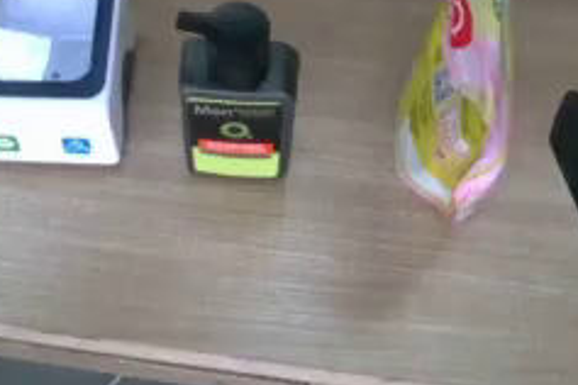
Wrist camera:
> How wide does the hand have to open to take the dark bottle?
0.060 m.
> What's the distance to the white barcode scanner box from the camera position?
0.477 m.
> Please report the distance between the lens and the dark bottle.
0.400 m.
